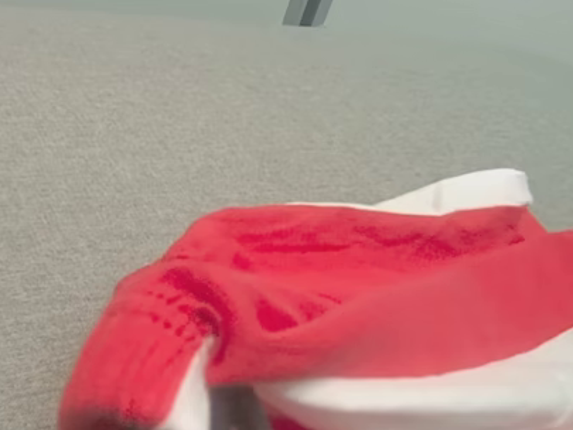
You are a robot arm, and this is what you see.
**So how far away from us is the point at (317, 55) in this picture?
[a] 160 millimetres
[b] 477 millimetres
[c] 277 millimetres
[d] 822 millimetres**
b

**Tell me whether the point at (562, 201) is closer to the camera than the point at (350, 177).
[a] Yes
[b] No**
b

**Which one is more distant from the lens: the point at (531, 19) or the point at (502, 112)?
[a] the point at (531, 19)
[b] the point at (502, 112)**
a

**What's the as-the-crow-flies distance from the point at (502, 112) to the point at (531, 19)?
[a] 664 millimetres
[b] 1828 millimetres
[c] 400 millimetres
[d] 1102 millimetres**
a

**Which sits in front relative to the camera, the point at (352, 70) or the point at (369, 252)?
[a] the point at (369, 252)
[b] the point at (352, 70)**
a

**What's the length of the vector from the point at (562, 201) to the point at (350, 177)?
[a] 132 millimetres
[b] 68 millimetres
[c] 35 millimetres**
a

